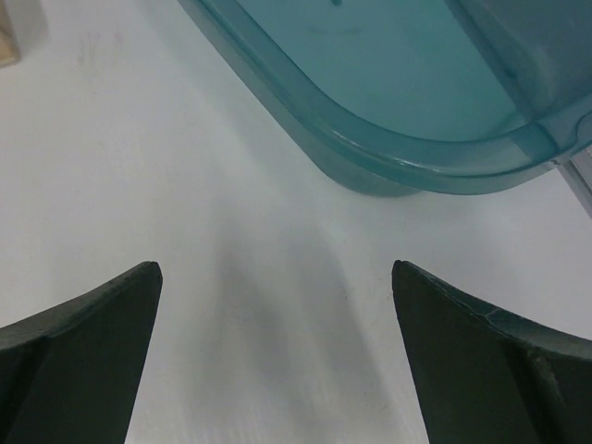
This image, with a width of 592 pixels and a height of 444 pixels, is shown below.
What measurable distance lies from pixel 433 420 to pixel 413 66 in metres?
0.243

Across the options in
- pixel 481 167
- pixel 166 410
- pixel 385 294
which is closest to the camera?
pixel 481 167

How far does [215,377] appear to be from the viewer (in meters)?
0.194

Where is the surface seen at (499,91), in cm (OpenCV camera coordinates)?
(14.0, -9.0, 28.1)

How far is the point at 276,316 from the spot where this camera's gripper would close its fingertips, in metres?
0.067

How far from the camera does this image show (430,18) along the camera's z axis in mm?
306

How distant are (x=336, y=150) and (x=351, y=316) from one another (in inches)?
3.77

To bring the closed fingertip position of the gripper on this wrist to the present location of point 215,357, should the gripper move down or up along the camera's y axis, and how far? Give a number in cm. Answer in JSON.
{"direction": "down", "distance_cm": 5.0}

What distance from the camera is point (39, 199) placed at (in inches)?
8.79

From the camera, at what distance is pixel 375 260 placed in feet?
0.737

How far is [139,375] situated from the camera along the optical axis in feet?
0.408

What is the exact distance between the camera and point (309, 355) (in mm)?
202

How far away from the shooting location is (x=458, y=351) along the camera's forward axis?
3.80 inches

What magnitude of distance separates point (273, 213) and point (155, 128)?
94 millimetres

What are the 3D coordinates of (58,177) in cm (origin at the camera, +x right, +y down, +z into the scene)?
(-14.0, -2.7, 23.0)

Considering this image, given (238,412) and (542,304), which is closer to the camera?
(238,412)

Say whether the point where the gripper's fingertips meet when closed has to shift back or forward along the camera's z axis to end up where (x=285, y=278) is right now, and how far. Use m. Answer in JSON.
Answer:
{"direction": "forward", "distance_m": 0.067}

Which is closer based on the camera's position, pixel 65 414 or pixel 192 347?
pixel 65 414

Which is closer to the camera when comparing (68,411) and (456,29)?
(68,411)

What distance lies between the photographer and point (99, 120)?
247mm

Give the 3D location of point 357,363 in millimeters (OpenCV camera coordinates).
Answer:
(31, 71, 202)

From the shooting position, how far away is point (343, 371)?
0.200 meters

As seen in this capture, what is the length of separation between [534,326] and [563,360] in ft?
0.097

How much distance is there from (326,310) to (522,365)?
14.3cm

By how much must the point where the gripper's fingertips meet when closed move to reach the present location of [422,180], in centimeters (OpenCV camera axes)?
(5.6, -3.3, 0.6)

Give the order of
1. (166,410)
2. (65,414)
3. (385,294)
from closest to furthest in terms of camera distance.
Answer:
1. (65,414)
2. (166,410)
3. (385,294)

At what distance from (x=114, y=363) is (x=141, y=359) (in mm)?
23
